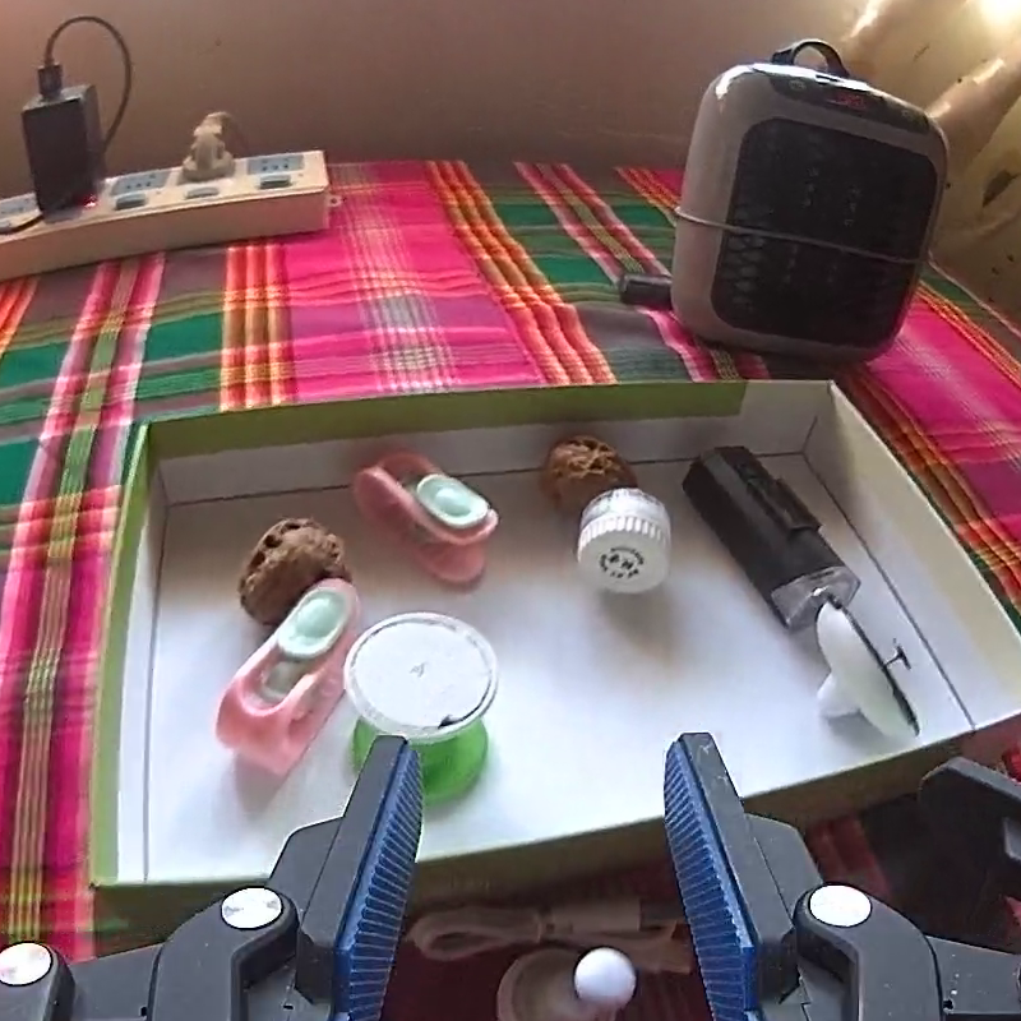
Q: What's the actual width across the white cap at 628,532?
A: about 1 in
